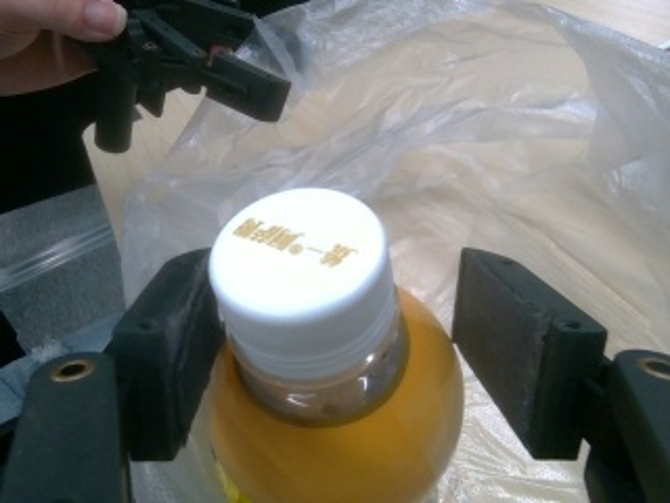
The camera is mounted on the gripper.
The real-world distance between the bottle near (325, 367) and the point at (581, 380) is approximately 1.6 inches.
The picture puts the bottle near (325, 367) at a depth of 2.8 inches.
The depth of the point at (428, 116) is 10.8 inches.
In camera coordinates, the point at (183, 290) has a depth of 3.0 inches.
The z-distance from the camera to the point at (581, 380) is 2.9 inches.
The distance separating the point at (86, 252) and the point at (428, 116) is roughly 50.8 inches.
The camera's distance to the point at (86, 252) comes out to 50.8 inches.
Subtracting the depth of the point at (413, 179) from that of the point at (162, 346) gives -10.0 inches.
